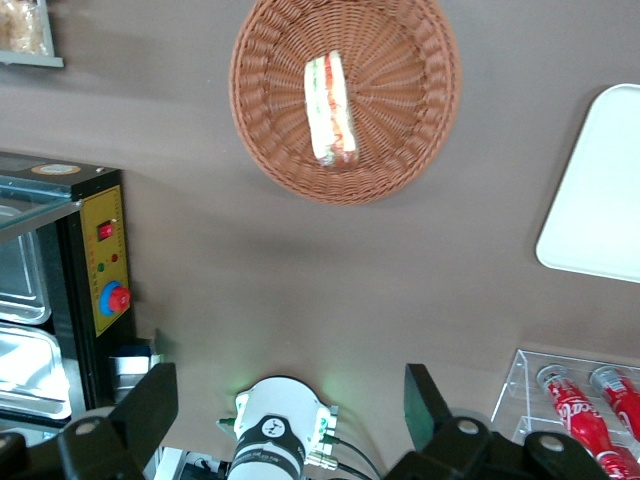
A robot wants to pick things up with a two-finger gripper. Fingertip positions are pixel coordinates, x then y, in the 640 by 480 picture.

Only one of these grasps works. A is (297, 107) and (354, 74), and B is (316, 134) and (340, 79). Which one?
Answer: A

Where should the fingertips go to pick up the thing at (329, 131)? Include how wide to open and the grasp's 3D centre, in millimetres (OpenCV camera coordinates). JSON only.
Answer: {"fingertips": [[300, 114], [356, 100]], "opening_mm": 71, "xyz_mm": [7, -169, 475]}

